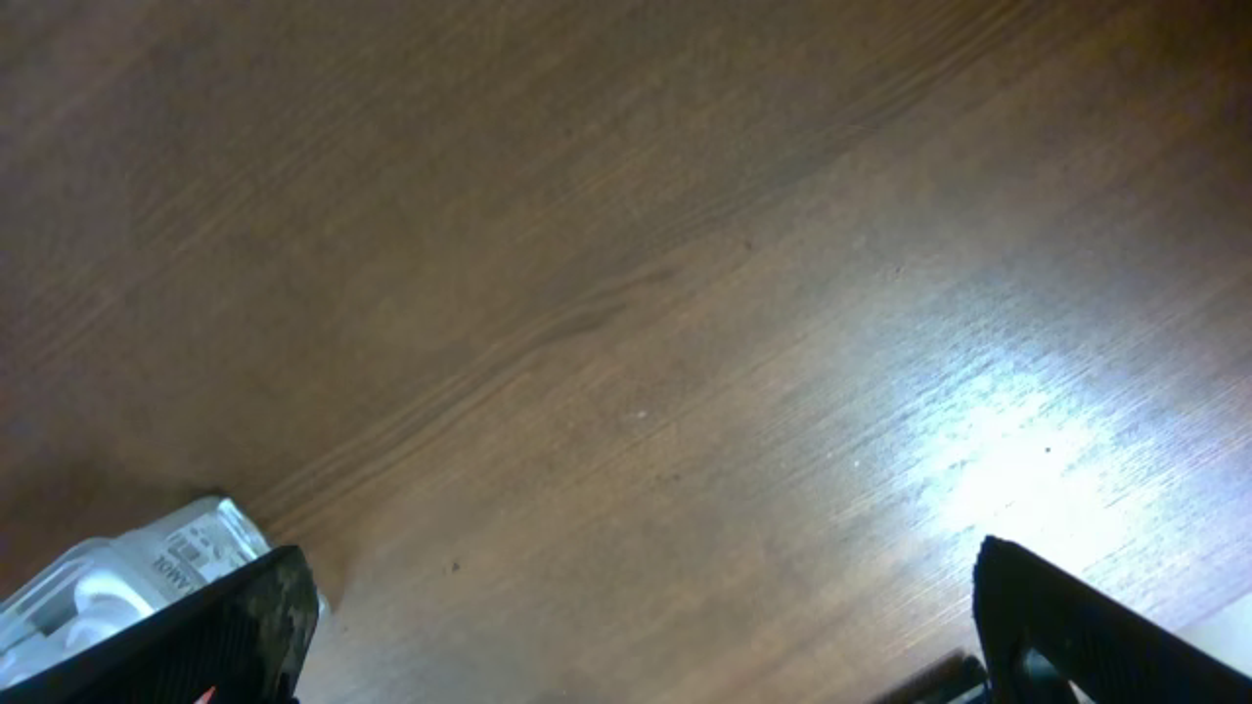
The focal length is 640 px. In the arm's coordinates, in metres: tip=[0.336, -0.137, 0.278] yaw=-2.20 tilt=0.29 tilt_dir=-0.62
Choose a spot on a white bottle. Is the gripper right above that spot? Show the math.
White bottle: pixel (120, 577)
Spot straight below the gripper: (624, 339)
Gap right in the picture ≈ -0.242 m
Gap up in the picture ≈ -0.104 m
Picture right, in the arm's axes = (cos(yaw), sin(yaw)) = (cos(-2.20), sin(-2.20)) = (-0.589, -0.808)
Picture up, in the arm's axes = (-sin(yaw), cos(yaw)) = (0.808, -0.589)
Move = gap right × picture right + gap up × picture up = -0.242 × (-0.589, -0.808) + (-0.104) × (0.808, -0.589) = (0.059, 0.257) m
Target = tip + move = (0.336, -0.137) + (0.059, 0.257) = (0.395, 0.120) m
Distance to move = √(0.059² + 0.257²) = 0.264 m
Lined up (within 0.02 m)? 0.264 ≥ 0.02, so no
